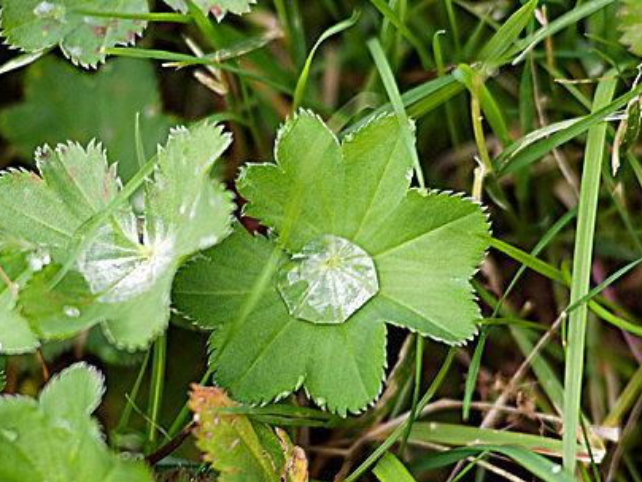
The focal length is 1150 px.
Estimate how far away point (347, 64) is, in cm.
24.0
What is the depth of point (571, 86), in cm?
21.2
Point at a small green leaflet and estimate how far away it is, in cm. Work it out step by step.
Location: (367, 229)
Opposite edges: (218, 373), (418, 191)
Apparent span = sqrt((418 - 218)**2 + (373 - 191)**2) = 270 px
True span ~ 4.3 cm
Distance = focal length * true span / apparent span = 1150 * 4.3 / 270 = 18.3 cm
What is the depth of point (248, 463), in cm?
17.8
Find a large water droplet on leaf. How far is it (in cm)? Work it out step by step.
Location: (328, 280)
Opposite edges: (282, 296), (374, 264)
Apparent span = sqrt((374 - 282)**2 + (296 - 264)**2) = 97 px
True span ~ 1.6 cm
Distance = focal length * true span / apparent span = 1150 * 1.6 / 97 = 19.0 cm
